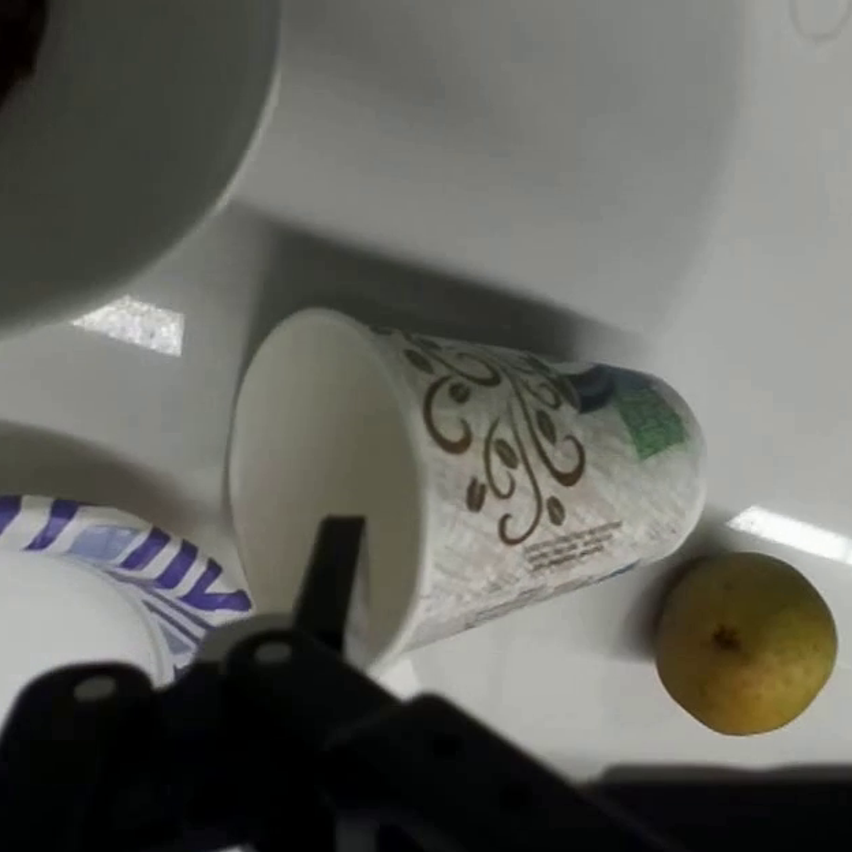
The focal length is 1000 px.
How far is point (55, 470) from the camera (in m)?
0.252
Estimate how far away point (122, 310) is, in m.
0.247
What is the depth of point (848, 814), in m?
0.091
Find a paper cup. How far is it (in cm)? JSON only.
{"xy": [541, 477], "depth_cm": 23.5}
